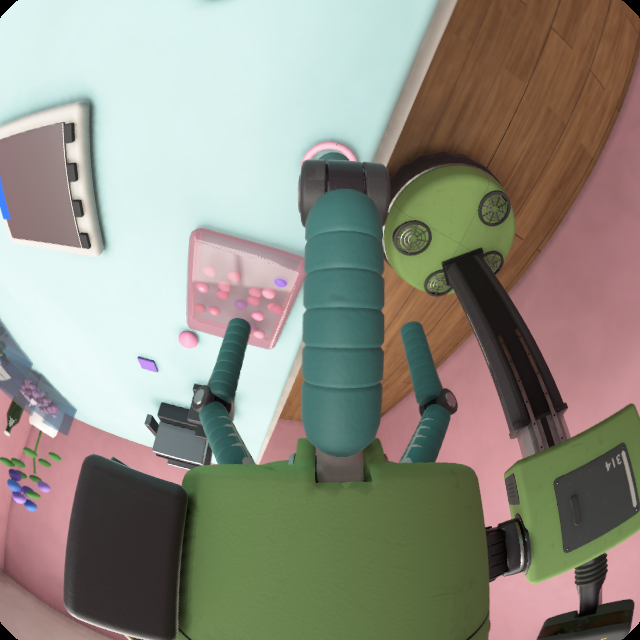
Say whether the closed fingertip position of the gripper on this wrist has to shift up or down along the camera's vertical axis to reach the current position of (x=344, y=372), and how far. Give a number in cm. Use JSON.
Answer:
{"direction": "down", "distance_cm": 2.4}

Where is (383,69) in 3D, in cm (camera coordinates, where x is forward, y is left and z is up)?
(15.7, -5.7, 22.4)

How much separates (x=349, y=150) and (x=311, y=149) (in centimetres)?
3.6

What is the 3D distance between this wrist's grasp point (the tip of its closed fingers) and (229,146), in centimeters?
20.0

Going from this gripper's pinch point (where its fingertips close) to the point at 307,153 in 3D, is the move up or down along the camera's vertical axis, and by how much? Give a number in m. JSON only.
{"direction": "up", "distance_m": 0.141}

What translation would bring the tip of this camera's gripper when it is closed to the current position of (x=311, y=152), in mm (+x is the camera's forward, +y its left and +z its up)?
(86, 12, 141)

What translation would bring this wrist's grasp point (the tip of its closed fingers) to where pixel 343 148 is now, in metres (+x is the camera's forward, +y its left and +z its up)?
(0.083, -0.018, 0.144)

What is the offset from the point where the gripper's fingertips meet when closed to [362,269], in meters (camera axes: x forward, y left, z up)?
(-0.090, -0.002, -0.009)

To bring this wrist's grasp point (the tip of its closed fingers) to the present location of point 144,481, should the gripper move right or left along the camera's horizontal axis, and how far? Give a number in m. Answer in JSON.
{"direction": "left", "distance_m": 0.035}

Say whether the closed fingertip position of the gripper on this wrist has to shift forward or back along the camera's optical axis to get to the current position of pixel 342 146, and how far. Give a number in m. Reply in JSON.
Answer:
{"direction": "forward", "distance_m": 0.082}

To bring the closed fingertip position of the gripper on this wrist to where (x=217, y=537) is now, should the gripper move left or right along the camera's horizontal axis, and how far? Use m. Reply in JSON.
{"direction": "left", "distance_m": 0.021}

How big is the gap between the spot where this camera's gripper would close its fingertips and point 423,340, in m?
0.059

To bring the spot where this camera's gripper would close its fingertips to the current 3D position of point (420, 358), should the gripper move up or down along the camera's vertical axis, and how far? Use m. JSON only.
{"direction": "down", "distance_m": 0.036}

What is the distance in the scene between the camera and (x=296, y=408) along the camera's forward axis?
2353 mm

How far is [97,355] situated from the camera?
0.502 metres

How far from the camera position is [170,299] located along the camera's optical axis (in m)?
0.366

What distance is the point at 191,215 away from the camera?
0.881 feet

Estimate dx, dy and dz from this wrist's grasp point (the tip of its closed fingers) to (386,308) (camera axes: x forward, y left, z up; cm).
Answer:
(127.5, -35.6, 4.5)

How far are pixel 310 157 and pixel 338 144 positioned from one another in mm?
30
